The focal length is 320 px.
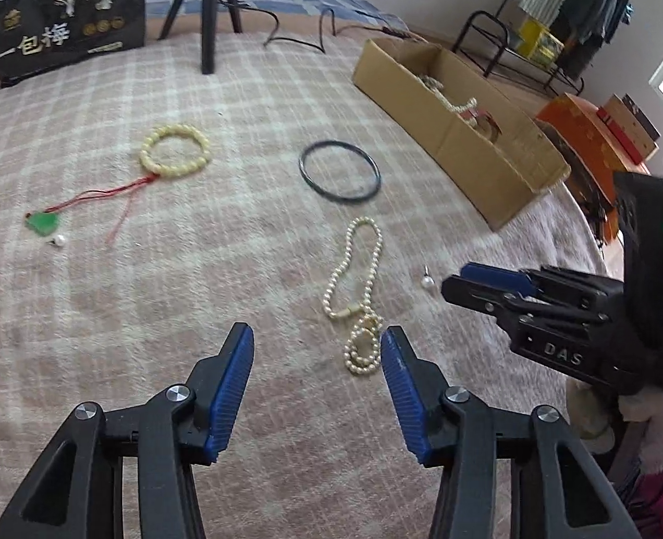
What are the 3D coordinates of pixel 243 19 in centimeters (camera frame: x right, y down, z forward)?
(-13.6, -39.6, 38.2)

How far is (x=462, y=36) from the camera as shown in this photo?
1.499 m

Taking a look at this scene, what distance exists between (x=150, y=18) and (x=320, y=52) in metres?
0.326

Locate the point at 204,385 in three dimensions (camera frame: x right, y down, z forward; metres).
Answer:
(-0.034, 0.033, 0.080)

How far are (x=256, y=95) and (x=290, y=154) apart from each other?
0.305 feet

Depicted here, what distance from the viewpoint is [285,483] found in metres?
0.147

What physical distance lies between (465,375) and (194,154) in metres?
0.267

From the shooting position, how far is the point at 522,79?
189.6cm

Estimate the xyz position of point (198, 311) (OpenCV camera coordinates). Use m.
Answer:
(-0.078, 0.026, 0.177)

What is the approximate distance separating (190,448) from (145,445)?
1.1 centimetres

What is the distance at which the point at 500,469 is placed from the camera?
182 millimetres

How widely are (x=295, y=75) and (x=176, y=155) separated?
0.617 ft

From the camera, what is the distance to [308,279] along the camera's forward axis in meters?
0.208

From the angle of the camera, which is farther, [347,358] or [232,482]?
[347,358]

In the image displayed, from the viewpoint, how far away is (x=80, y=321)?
148 millimetres

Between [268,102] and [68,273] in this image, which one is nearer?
[68,273]

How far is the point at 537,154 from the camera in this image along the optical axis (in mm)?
347

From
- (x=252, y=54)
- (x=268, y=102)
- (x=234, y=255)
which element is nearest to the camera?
(x=234, y=255)

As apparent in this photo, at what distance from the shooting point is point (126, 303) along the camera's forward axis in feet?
0.538

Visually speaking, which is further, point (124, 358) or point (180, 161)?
point (180, 161)

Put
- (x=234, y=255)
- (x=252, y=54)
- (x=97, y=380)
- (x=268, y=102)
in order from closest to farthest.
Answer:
(x=97, y=380)
(x=234, y=255)
(x=268, y=102)
(x=252, y=54)

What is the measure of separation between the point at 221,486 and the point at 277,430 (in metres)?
0.046

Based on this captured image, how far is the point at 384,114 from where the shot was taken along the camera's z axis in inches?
13.03
